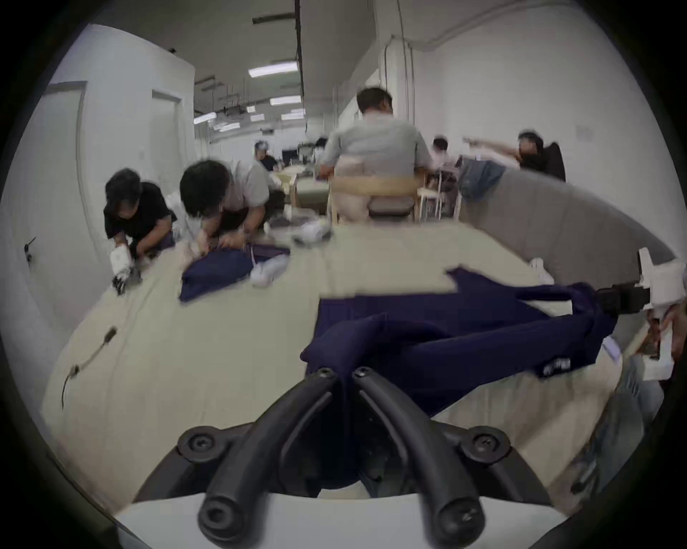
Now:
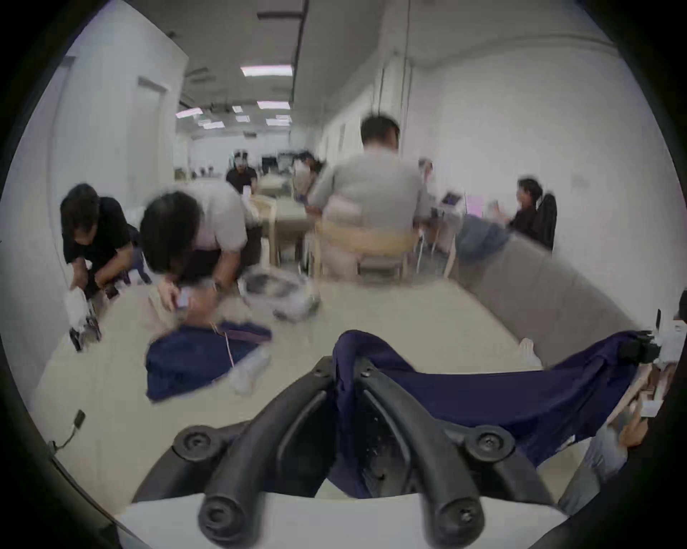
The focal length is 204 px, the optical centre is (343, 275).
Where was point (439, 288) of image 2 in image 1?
[447, 226]
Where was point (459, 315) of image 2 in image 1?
[467, 245]
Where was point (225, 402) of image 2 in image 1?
[245, 296]
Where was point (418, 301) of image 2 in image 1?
[426, 235]
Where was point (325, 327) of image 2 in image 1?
[338, 250]
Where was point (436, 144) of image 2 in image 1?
[446, 116]
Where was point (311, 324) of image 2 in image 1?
[325, 247]
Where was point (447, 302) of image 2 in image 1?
[455, 237]
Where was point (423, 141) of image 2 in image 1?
[433, 117]
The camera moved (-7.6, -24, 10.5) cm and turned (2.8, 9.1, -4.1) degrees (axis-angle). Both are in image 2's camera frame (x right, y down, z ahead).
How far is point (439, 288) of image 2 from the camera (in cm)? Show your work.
Same point in image 1: (447, 226)
Lens distortion: too large to triangulate
Depth ≈ 101.4 cm
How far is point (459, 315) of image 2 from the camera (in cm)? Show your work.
Same point in image 1: (467, 245)
Lens distortion: too large to triangulate
Depth ≈ 80.7 cm
